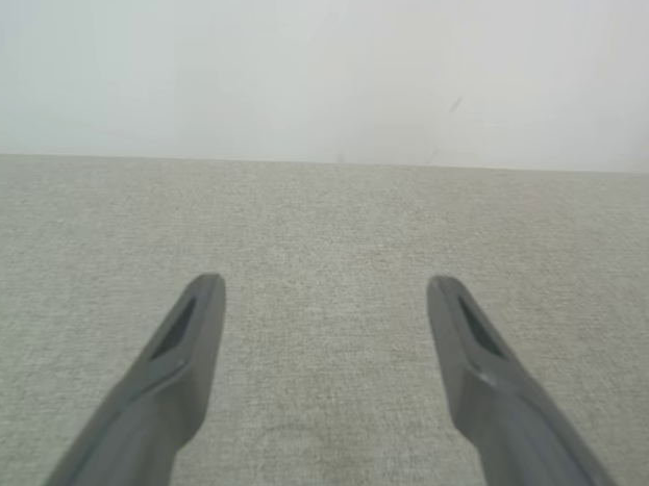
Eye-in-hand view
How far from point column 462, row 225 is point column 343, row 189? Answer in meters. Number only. 0.080
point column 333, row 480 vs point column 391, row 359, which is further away point column 391, row 359
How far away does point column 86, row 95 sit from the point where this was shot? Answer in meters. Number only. 0.507
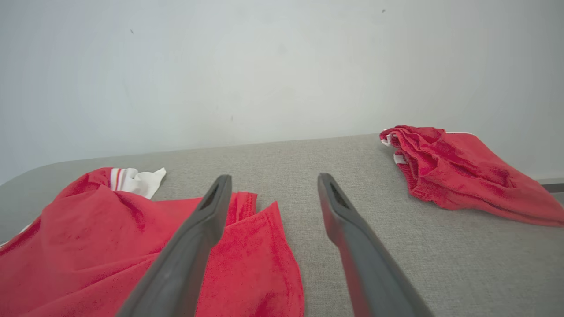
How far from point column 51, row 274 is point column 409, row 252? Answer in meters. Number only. 0.331
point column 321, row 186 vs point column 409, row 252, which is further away point column 409, row 252
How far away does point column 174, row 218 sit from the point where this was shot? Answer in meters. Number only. 0.233
